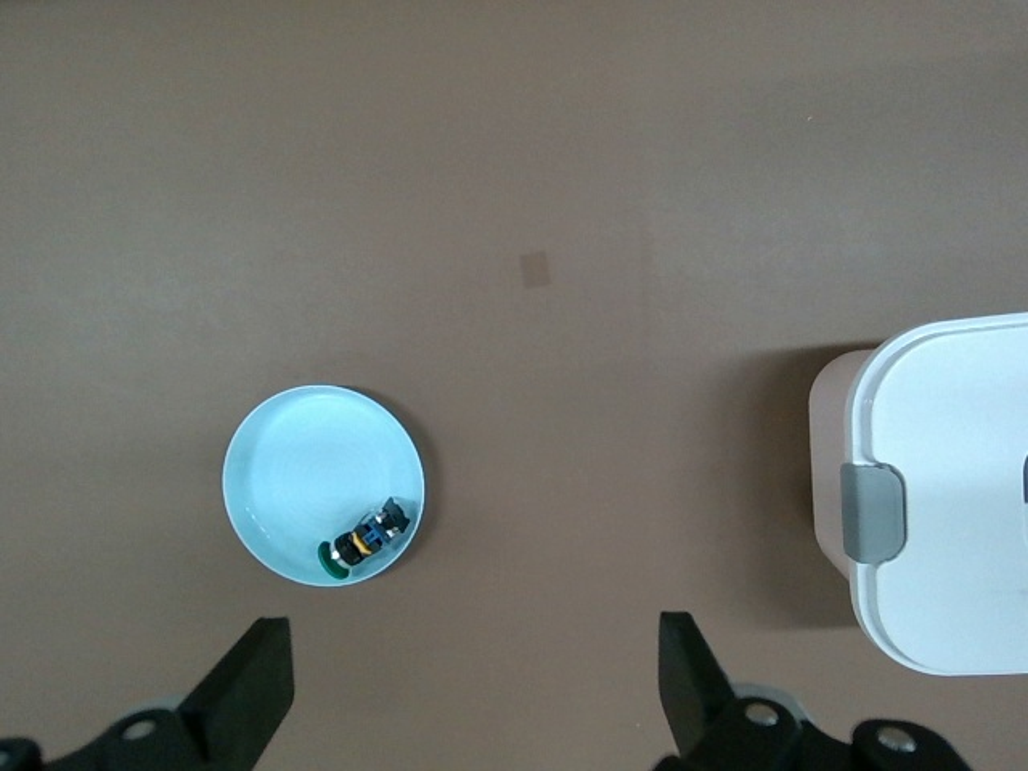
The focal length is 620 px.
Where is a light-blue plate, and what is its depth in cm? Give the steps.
Position in the image: (318, 456)
Endpoints: (224, 485), (423, 485)
Apparent span = 423 - 224 = 199 px
Physical span: about 18.5 cm
Depth = focal length * physical span / apparent span = 620 * 18.5 / 199 = 57.6 cm
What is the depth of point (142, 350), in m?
0.575
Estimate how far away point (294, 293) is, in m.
0.561
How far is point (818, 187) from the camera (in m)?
0.528
